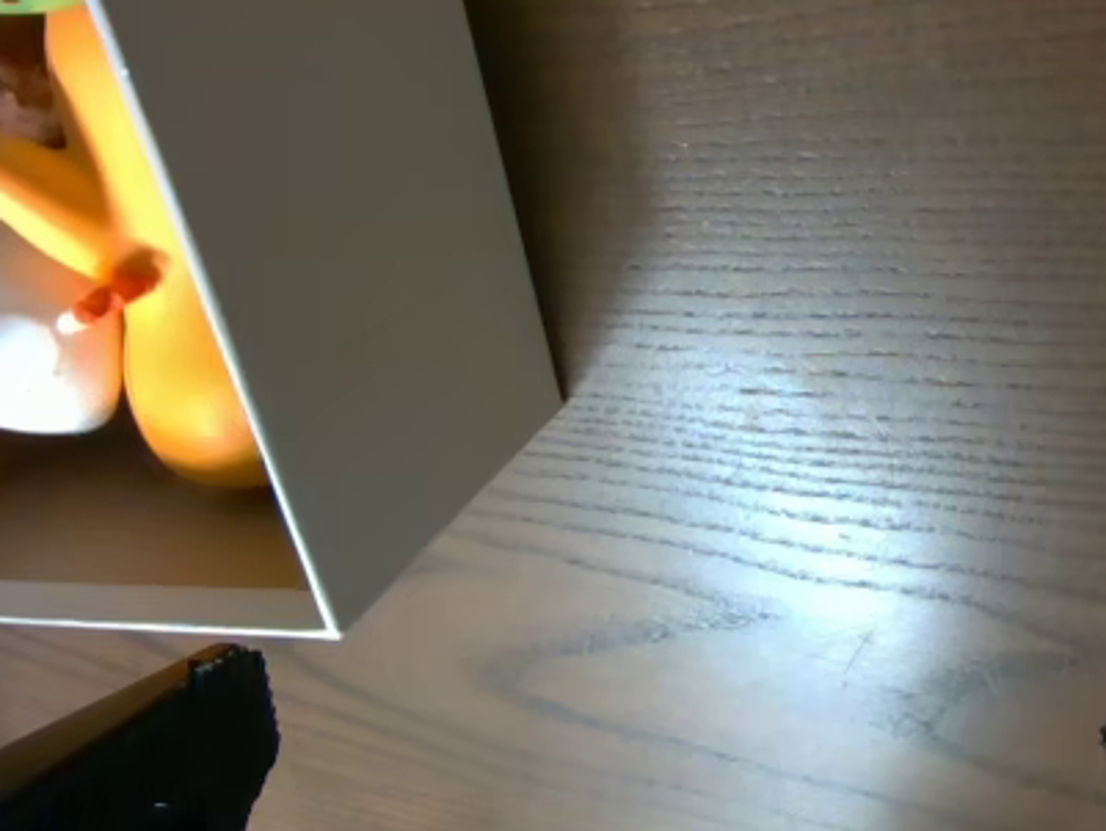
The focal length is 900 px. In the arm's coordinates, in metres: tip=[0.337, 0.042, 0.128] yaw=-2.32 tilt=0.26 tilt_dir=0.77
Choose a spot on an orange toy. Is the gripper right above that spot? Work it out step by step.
Orange toy: pixel (75, 197)
Going straight down, the gripper lands at: (838, 317)
Offset right in the image ≈ -0.153 m
Offset up in the image ≈ 0.034 m
Image right, in the arm's axes = (cos(yaw), sin(yaw)) = (cos(-2.32), sin(-2.32)) = (-0.681, -0.732)
Image up, in the arm's axes = (-sin(yaw), cos(yaw)) = (0.732, -0.681)
Move = offset right × image right + offset up × image up = -0.153 × (-0.681, -0.732) + 0.034 × (0.732, -0.681) = (0.129, 0.089) m
Goal = tip + move = (0.337, 0.042) + (0.129, 0.089) = (0.466, 0.131) m
Distance to move = √(0.129² + 0.089²) = 0.157 m
Lined up (within 0.02 m)? 0.157 ≥ 0.02, so no
